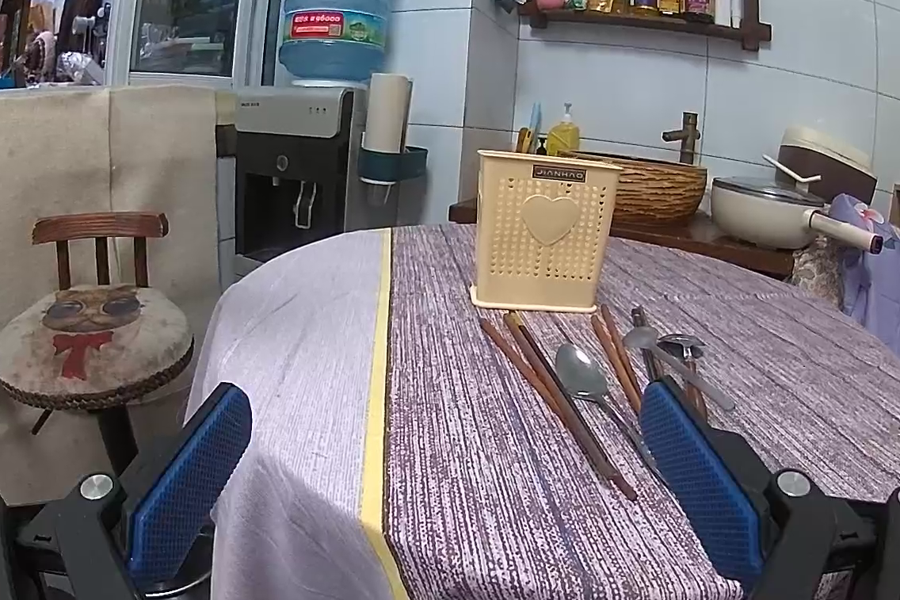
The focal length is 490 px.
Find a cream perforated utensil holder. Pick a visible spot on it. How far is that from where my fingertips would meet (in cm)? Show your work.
Where the fingertips would meet: pixel (444, 371), depth ≈ 13.1 cm
Cream perforated utensil holder: pixel (543, 215), depth ≈ 45.9 cm
Ahead = object depth - fingertip depth = 45.9 - 13.1 = 32.8 cm
Right of the fingertips ≈ 9.4 cm
Down from the fingertips ≈ -6.3 cm
Straight-line distance = √(ahead² + right² + down²) = √(32.8² + 9.4² + (-6.3)²) = 34.7 cm
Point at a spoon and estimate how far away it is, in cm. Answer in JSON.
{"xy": [578, 369], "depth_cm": 33.2}
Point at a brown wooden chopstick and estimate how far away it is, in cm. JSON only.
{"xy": [596, 322], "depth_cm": 44.9}
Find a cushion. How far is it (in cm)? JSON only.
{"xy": [89, 348], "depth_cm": 48.4}
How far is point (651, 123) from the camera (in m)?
1.30
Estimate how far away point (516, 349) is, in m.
0.39
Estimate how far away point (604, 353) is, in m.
0.39
